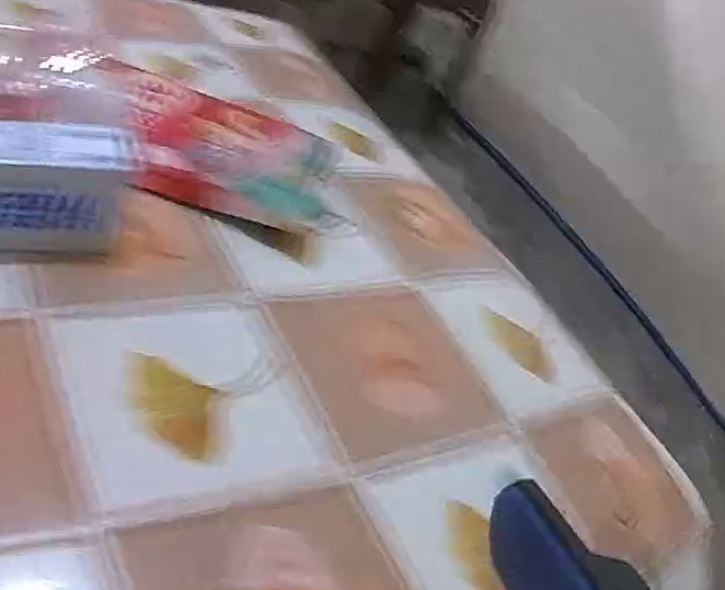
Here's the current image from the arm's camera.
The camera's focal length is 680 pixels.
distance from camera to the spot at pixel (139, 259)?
30.2 centimeters
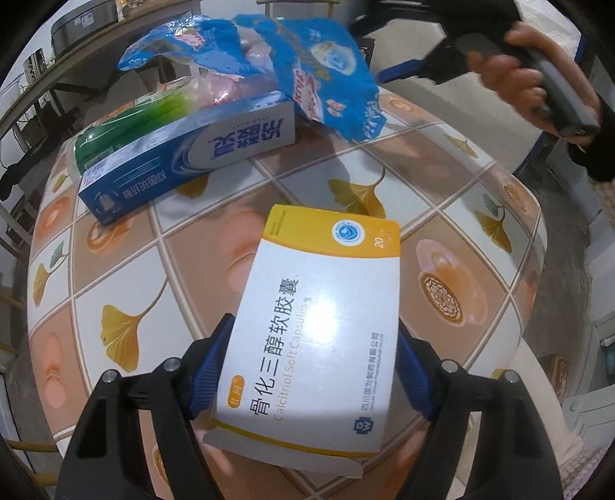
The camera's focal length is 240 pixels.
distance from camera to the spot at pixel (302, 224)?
12.6 centimeters
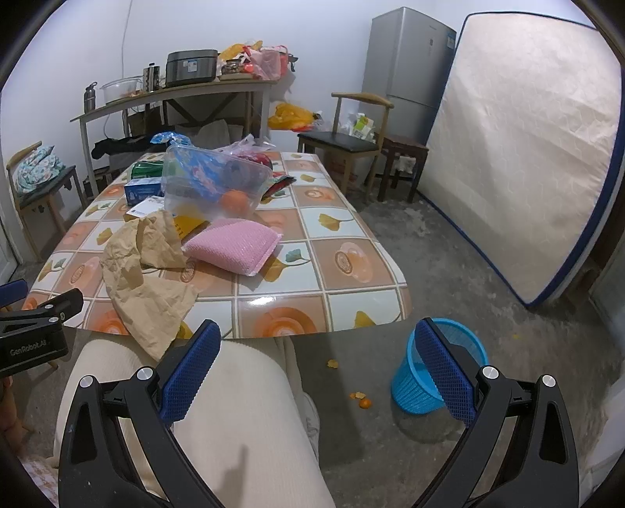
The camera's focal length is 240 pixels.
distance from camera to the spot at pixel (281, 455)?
16.1 centimeters
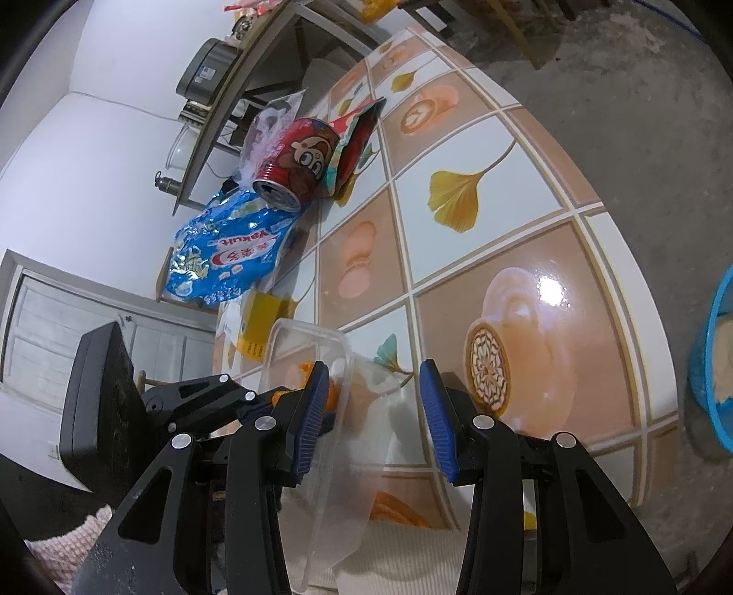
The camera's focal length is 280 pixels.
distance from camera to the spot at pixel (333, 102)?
39.2 centimeters
